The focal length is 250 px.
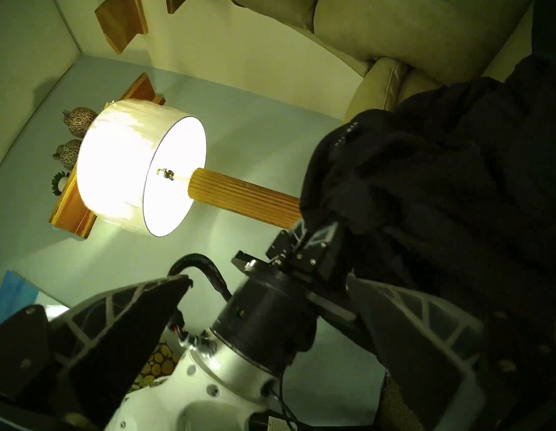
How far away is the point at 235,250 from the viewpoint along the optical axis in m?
1.183

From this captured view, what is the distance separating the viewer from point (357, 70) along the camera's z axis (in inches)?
24.27

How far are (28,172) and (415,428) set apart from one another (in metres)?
2.278

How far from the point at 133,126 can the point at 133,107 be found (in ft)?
0.319

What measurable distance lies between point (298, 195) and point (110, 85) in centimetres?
141.3

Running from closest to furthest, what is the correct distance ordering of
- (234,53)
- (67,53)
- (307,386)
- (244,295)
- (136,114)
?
(244,295), (136,114), (307,386), (234,53), (67,53)

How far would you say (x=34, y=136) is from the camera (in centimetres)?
125.1

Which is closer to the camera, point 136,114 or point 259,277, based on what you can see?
point 259,277

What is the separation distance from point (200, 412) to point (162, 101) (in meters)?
1.610

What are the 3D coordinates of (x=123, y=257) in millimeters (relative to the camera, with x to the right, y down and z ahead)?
(-743, 205, 1112)

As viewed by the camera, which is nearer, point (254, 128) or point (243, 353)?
point (243, 353)

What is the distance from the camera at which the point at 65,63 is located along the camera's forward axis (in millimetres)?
1390

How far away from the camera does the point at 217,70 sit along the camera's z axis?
139.8 cm

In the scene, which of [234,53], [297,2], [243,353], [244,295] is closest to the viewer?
[243,353]

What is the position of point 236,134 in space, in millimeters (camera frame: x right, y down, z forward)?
(-236, -464, 1389)

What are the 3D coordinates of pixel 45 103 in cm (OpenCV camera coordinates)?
(-157.5, -76.7, 133.4)

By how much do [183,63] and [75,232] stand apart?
1159 mm

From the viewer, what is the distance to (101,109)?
53.29 inches

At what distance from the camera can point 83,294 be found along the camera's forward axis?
3.397 feet

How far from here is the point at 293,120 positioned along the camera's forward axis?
4.791 ft

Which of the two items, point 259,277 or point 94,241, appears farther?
point 94,241

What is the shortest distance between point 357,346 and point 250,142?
1176mm

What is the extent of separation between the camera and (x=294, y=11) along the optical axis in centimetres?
52.5
